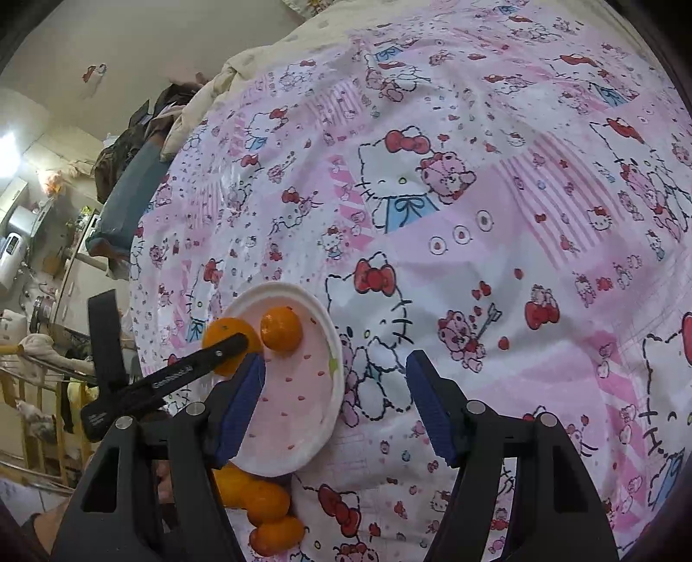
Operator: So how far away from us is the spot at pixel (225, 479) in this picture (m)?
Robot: 0.200
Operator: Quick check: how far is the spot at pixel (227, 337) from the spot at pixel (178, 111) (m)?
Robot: 0.888
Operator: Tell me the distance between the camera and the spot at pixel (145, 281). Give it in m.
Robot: 0.449
